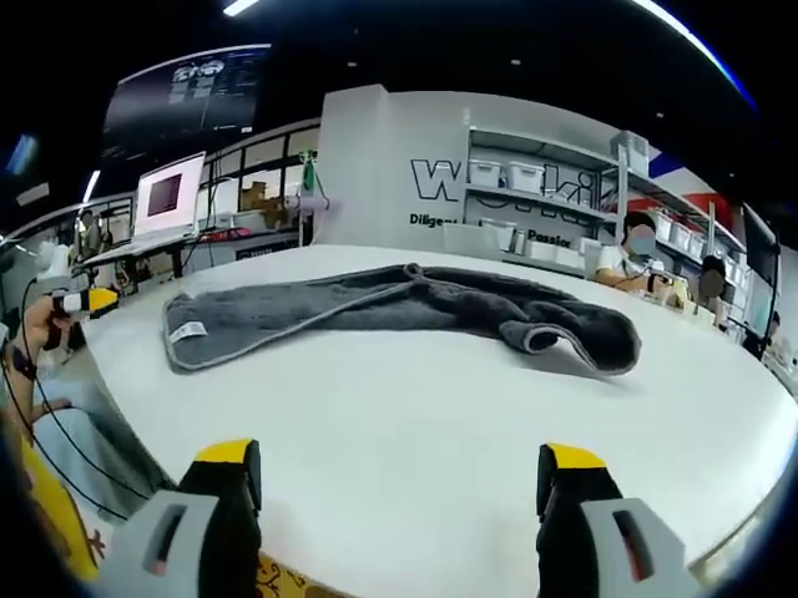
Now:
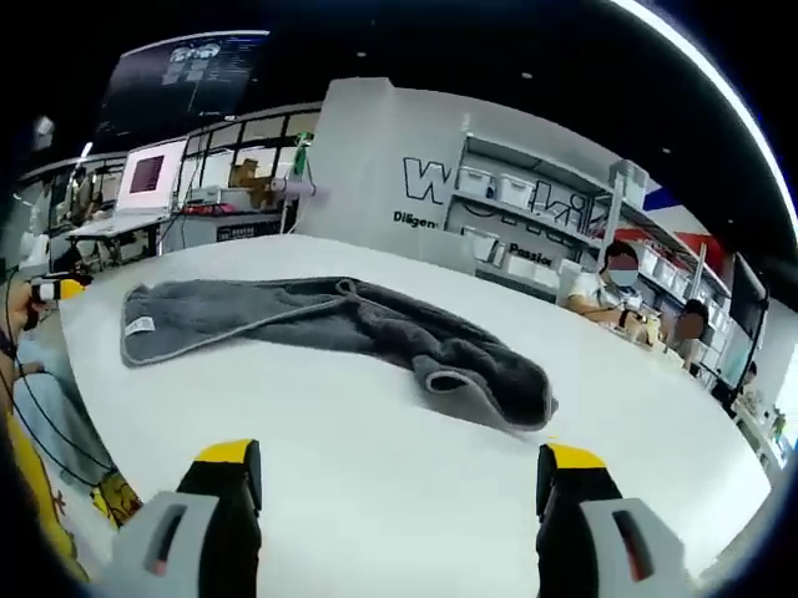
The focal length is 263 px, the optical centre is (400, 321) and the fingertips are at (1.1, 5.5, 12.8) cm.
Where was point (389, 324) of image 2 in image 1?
[469, 295]
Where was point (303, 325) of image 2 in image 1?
[378, 310]
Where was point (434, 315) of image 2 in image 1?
[509, 284]
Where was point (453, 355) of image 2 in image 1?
[539, 316]
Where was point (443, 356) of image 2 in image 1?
[529, 319]
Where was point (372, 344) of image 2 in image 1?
[453, 319]
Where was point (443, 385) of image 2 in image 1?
[539, 342]
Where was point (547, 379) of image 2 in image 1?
[629, 320]
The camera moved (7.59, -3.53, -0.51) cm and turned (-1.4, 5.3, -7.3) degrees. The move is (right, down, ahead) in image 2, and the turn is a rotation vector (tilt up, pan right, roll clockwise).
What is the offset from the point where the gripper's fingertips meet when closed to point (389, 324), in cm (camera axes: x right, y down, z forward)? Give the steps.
In image 1: (469, 295)
Lens distortion: small
With the camera's turn undone = (469, 295) rotated by (1.4, -5.3, 7.3) degrees = (447, 296)
Parallax in x = 447 − 389 = 58 px
Pixels from centre = 447 − 400 = 47 px
Depth = (focal length × move right − pixels from centre × move ahead) ÷ parallax = (263 × 7.59 − 47 × (-0.51)) ÷ 58 = (1996.17 − (-23.97)) ÷ 58 = 2020.14 ÷ 58 = 34.8 cm
Right of the camera = (x − centre x) × depth ÷ focal length = (389 − 400) × 34.8 ÷ 263 = -1.5 cm
Down from the camera = (y − centre y) × depth ÷ focal length = (324 − 321) × 34.8 ÷ 263 = 0.4 cm
From the fingertips = (right, down, depth) − fingertips = (-1.5, 0.4, 34.8) − (1.1, 5.5, 12.8) = (-2.6, -5.1, 22.0) cm
Between the fingers? no
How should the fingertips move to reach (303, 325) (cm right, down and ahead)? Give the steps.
In image 1: (378, 310)
Lens distortion: too large to triangulate
Estimated depth ≈ 34.5 cm
Right of the camera ≈ -13.4 cm
Down from the camera ≈ 0.6 cm
From the fingertips = (right, down, depth) − fingertips = (-13.4, 0.6, 34.5) − (1.1, 5.5, 12.8) = (-14.5, -4.9, 21.7) cm
Between the fingers? no
